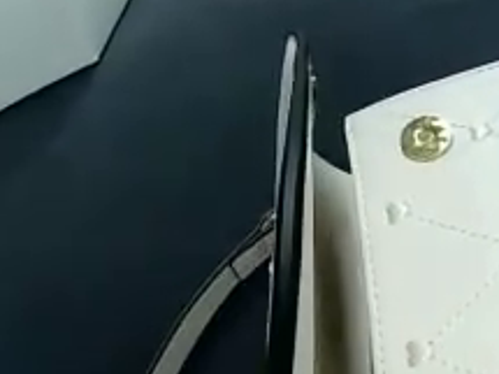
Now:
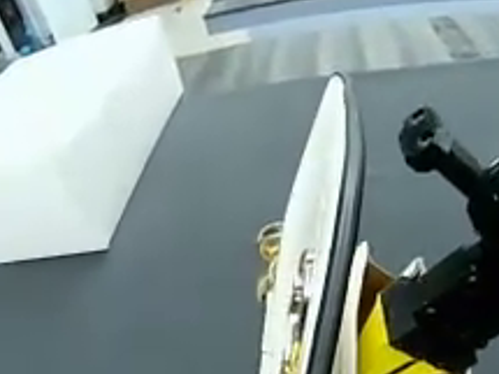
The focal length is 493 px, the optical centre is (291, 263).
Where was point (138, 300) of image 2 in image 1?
[142, 98]
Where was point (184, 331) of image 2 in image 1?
[210, 109]
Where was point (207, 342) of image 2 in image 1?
[246, 113]
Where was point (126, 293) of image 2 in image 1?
[126, 96]
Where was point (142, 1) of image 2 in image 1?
out of view
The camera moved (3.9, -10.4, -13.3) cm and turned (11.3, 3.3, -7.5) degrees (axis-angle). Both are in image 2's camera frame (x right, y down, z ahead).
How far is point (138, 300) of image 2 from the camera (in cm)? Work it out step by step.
Match in image 1: (142, 98)
Lens distortion: too large to triangulate
Depth ≈ 47.4 cm
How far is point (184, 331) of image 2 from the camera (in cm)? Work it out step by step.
Match in image 1: (210, 109)
Lens distortion: too large to triangulate
Depth ≈ 43.6 cm
